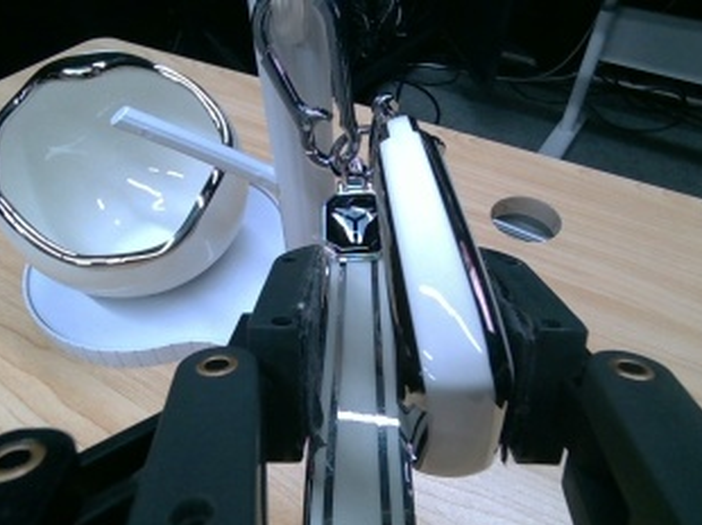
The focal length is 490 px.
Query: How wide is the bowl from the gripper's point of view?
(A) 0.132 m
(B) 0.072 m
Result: (A)
